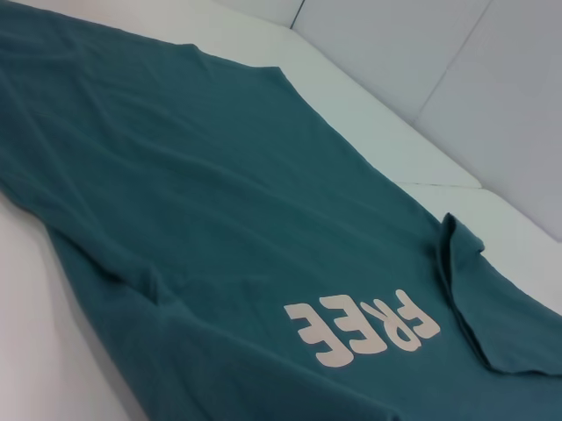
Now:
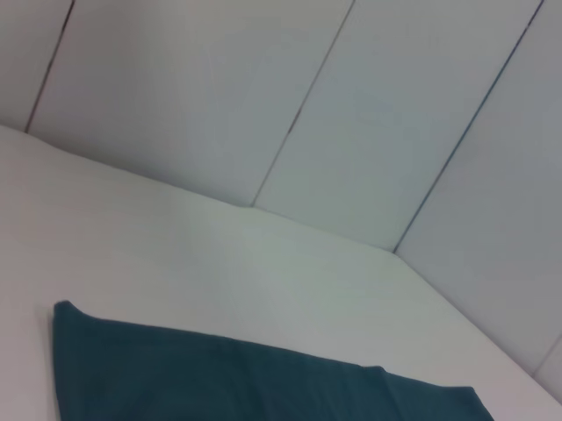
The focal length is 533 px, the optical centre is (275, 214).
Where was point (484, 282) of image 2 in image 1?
[373, 46]
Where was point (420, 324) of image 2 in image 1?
[312, 83]
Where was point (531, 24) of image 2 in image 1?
out of view
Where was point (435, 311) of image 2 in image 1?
[327, 75]
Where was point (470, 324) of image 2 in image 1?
[359, 87]
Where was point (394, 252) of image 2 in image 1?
[291, 27]
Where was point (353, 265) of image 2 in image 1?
[248, 34]
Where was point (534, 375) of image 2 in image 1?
[413, 124]
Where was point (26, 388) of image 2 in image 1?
out of view
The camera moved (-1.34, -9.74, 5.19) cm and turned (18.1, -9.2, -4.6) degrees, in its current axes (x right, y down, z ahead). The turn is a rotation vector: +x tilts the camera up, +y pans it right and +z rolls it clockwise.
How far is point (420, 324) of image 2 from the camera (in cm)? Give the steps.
Same point in image 1: (312, 83)
Lens distortion: small
Corrected for the turn = (312, 83) rotated by (-18.1, 9.2, 4.6) degrees = (402, 260)
Parallax in y = 260 - 324 = -64 px
Pixels from centre = 260 - 214 = 46 px
Depth = (focal length × move down - pixels from centre × move ahead) / parallax = (533 × (-9.74) - 46 × 5.19) / (-64) = (-5191.42 - 238.74) / (-64) = -5430.16 / (-64) = 84.8 cm
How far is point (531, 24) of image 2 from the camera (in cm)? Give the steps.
Same point in image 1: out of view, so can't triangulate
Depth ≈ 106.7 cm
